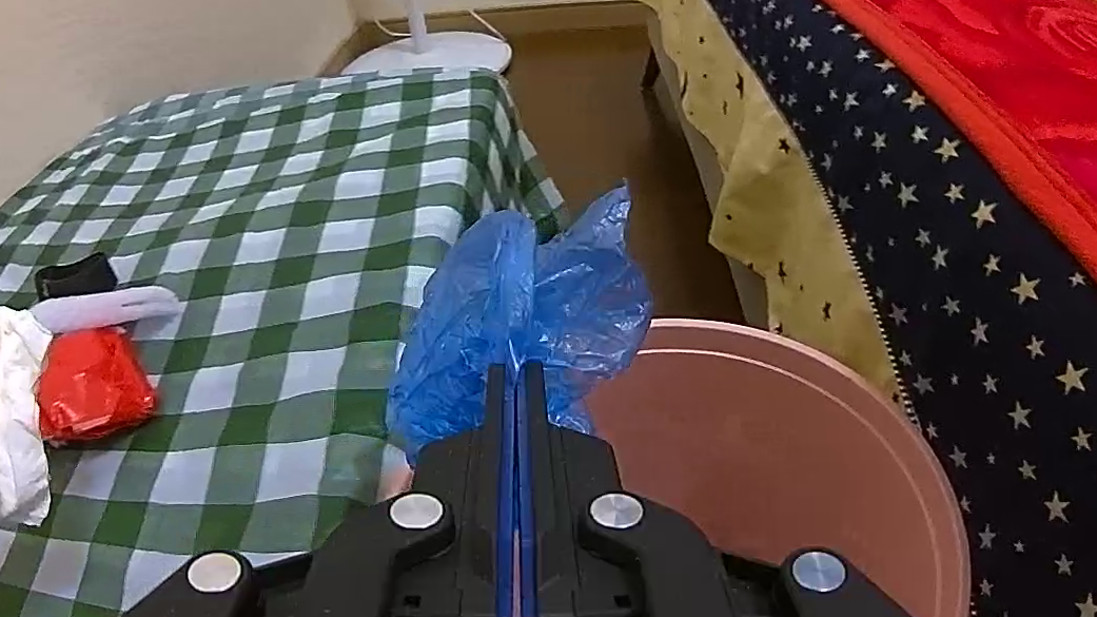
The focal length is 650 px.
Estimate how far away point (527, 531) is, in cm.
8.0
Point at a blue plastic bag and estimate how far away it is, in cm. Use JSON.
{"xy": [568, 304], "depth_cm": 13.8}
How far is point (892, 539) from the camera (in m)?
0.241
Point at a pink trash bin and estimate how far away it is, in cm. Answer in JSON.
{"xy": [738, 428], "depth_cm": 32.3}
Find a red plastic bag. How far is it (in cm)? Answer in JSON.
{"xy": [94, 385], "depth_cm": 27.4}
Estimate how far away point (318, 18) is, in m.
1.365
